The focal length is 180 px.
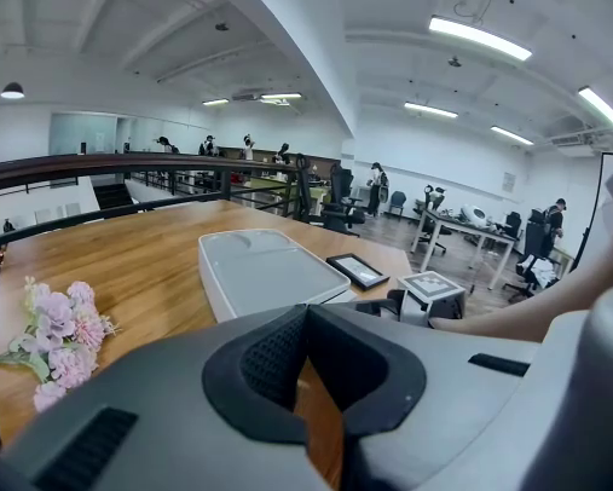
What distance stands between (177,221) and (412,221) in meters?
5.666

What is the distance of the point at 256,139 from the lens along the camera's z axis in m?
5.320

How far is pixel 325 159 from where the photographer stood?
200.82 inches

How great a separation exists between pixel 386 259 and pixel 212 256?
22.43 inches

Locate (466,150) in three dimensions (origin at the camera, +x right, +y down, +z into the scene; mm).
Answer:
(4682, -2616, 3850)

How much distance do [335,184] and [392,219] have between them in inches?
121.94

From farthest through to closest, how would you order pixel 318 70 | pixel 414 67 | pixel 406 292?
1. pixel 414 67
2. pixel 318 70
3. pixel 406 292

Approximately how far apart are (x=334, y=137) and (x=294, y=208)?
3.814 metres

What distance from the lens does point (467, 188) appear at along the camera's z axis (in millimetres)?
4188

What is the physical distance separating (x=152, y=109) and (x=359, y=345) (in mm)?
6585

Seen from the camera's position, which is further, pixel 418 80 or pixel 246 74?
pixel 246 74

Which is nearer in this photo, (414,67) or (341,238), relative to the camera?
(341,238)

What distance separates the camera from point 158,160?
2.175 feet

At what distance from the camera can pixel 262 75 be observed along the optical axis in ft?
11.027

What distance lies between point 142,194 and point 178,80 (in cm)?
337.1

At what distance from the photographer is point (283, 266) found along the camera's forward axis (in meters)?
0.328

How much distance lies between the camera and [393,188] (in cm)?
490.8

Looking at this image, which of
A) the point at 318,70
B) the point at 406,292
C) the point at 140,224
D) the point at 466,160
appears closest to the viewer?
the point at 406,292

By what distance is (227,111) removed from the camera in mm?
4878

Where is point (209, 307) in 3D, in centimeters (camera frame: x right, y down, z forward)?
(-17.5, 11.7, 31.0)

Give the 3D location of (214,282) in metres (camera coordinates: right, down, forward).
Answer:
(-0.137, 0.057, 0.258)

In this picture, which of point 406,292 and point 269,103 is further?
point 269,103

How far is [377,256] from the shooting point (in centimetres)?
65.4
